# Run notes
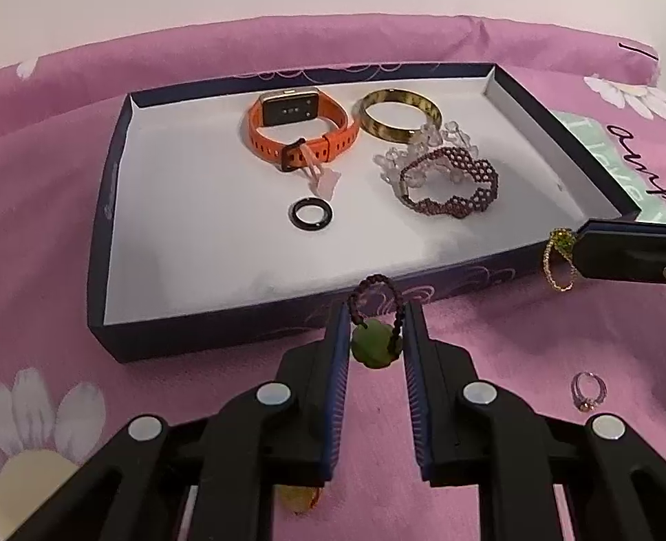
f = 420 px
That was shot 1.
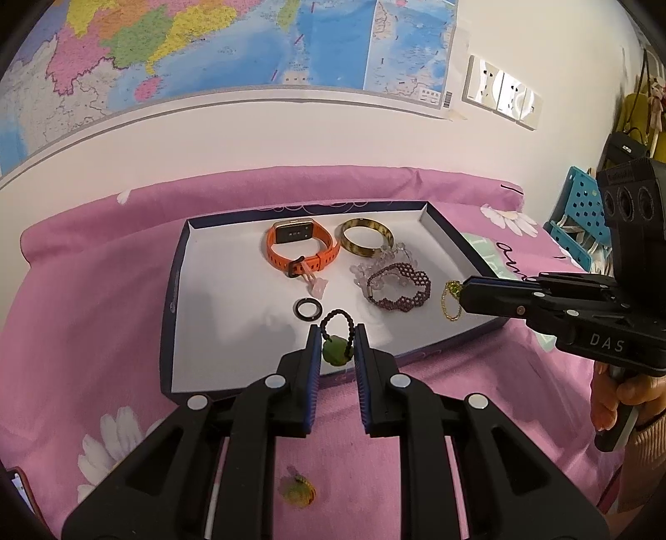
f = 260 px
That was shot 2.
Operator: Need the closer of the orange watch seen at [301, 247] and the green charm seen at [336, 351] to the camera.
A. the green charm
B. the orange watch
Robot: A
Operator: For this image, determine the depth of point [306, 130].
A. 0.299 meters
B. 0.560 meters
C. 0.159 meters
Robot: A
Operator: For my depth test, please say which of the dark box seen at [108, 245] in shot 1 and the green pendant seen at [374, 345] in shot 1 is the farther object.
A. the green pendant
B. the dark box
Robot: B
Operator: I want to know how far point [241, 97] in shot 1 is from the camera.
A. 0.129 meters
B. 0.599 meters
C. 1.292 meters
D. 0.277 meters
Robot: D
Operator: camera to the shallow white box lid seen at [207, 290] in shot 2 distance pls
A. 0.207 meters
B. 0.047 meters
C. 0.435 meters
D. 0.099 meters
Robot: A
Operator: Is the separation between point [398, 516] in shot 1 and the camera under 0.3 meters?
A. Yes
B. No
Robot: A
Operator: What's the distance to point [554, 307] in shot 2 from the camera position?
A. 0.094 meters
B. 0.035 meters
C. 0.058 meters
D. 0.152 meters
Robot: A
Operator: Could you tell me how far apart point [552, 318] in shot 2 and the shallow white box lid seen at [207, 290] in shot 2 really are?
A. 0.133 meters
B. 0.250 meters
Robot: B
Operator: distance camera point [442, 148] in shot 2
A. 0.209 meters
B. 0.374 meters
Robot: B
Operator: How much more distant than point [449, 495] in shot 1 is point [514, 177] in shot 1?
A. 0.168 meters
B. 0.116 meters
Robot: B
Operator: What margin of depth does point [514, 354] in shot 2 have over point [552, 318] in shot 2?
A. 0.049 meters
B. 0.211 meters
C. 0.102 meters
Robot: C
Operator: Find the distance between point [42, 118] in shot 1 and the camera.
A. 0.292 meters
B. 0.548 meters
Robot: A
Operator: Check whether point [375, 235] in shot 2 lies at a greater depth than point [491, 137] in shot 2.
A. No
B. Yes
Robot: A
